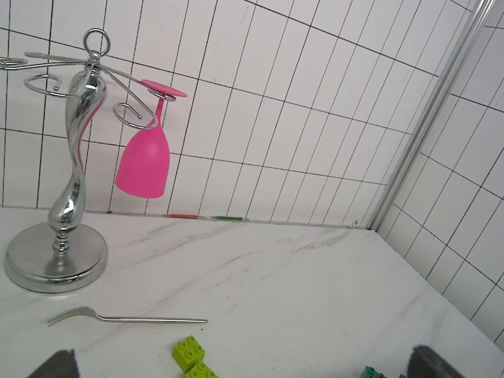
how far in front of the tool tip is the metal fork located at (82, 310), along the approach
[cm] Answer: About 27.1 centimetres.
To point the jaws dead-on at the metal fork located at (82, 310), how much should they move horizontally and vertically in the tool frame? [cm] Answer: Left 21.4 centimetres, down 28.2 centimetres.
